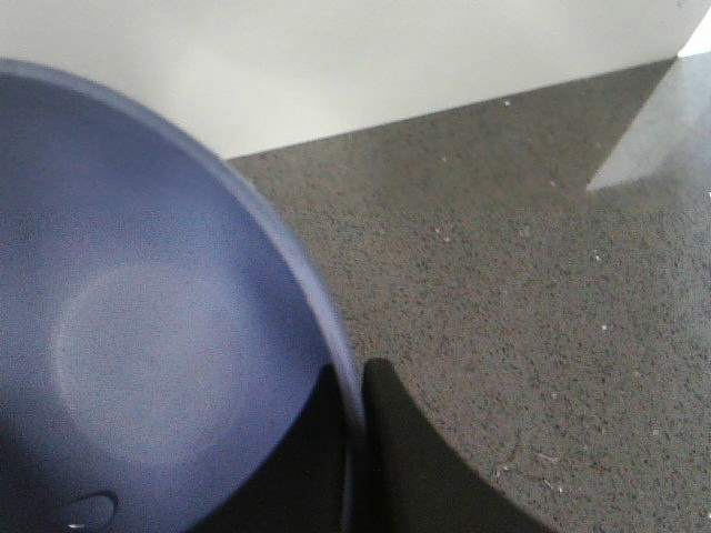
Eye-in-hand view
Prompt: I want to know how far the spot at pixel (54, 493) is from the camera. In metres, please.
Response: 0.146 m

Prompt: I'd like to know which is nearer the camera: the spot at pixel (287, 333) or the spot at pixel (521, 504).
Response: the spot at pixel (287, 333)

Prompt: how far is it the spot at pixel (691, 438) to the spot at pixel (54, 493)
In metres, please.
Response: 0.379 m

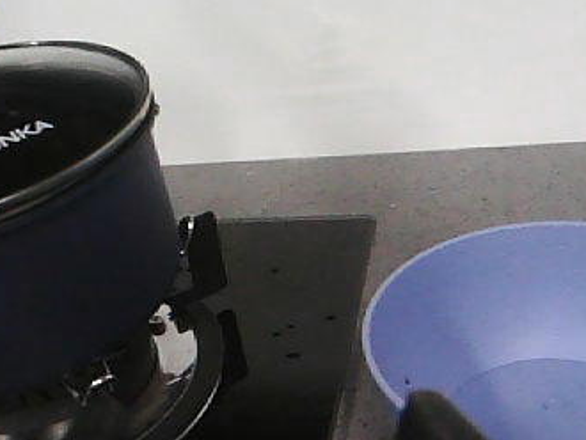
Prompt: I want to know how far the spot at pixel (535, 36) is from the camera. In metres, please.
Response: 0.586 m

Prompt: I'd like to know which is nearer the camera: the spot at pixel (446, 89) or the spot at pixel (308, 424).
Response: the spot at pixel (308, 424)

Prompt: how far is it the spot at pixel (535, 36) to the spot at pixel (446, 89)
In metres, please.
Response: 0.068 m

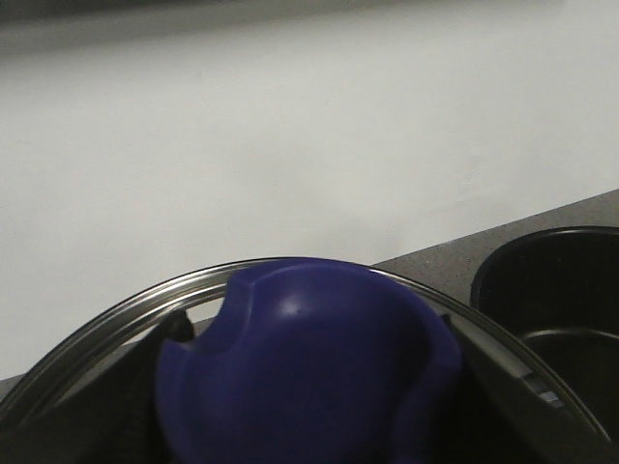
Prompt: I want to know how far the spot at pixel (468, 314) is from the camera. In metres, please.
Response: 0.183 m

Prompt: I'd like to know which is nearer the camera: the spot at pixel (266, 298) or the spot at pixel (209, 191).
Response: the spot at pixel (266, 298)

Prompt: how far is it the spot at pixel (544, 19) to the spot at pixel (143, 177)
In metres, please.
Response: 0.378 m

